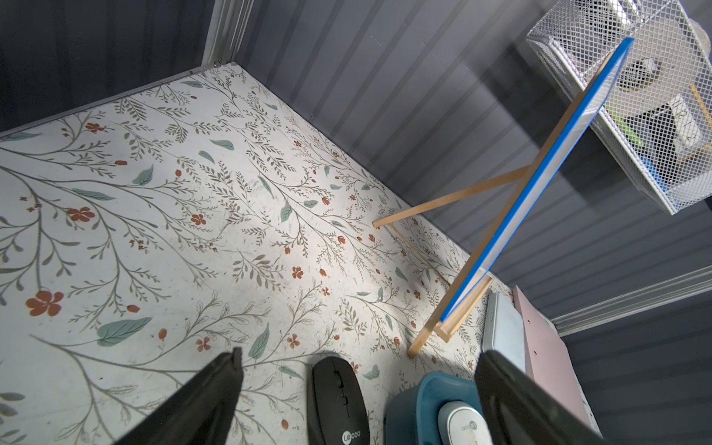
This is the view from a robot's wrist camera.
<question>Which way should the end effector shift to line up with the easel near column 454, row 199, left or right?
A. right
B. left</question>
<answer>A.</answer>
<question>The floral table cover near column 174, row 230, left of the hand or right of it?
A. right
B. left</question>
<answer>B.</answer>
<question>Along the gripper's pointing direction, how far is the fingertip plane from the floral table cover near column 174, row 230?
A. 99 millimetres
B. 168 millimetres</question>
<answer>B.</answer>
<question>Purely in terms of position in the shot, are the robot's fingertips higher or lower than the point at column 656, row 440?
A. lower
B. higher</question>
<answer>B.</answer>
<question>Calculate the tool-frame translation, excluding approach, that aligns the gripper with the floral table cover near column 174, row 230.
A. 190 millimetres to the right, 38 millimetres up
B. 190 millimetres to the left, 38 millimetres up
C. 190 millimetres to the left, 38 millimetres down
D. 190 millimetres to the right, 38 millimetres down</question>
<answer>C.</answer>
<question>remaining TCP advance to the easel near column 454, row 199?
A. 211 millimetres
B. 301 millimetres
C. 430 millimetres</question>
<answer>B.</answer>
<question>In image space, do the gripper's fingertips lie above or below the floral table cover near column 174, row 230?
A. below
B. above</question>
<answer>A.</answer>
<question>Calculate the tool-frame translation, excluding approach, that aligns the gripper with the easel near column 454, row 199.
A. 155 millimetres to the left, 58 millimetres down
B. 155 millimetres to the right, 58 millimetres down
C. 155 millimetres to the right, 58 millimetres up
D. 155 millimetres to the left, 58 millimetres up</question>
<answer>B.</answer>
